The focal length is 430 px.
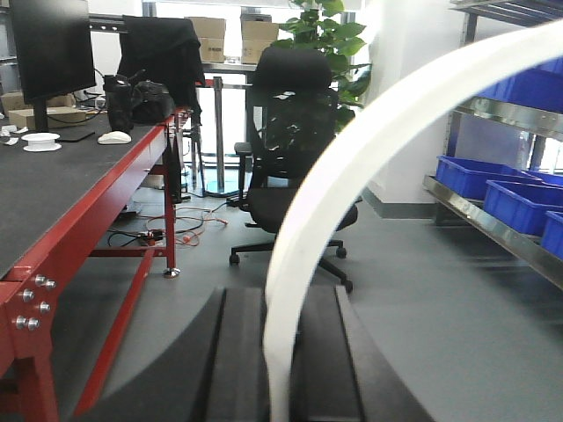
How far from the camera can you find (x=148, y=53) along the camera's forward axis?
81.02 inches

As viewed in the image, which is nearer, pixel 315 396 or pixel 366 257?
pixel 315 396

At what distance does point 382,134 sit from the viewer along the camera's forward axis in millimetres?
80

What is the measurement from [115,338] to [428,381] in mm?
1108

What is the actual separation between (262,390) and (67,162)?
4.321 ft

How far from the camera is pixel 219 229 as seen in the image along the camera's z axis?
2.64 meters

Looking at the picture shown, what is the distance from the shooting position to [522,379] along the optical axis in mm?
1575

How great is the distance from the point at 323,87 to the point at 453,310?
1233 millimetres

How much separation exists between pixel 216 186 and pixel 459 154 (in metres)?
1.68

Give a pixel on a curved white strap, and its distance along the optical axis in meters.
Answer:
(351,149), 0.083 meters

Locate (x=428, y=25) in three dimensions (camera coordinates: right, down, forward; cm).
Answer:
(89.0, -94.9, 249.0)

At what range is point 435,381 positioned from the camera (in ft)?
5.06

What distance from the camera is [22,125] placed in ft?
5.26

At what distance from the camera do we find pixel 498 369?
1.62m

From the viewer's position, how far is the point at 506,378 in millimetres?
1580

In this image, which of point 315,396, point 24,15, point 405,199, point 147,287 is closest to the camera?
point 315,396

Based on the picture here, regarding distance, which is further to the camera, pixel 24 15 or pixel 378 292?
pixel 378 292

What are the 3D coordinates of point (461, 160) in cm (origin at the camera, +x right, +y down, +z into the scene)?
(110.5, -18.1, 255.2)
